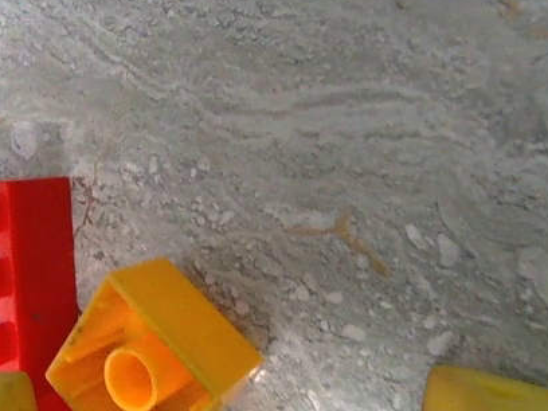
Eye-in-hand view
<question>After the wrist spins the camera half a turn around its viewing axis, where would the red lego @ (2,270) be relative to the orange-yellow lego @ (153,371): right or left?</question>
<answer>right</answer>
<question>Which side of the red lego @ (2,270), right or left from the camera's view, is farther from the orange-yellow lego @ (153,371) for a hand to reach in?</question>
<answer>left</answer>
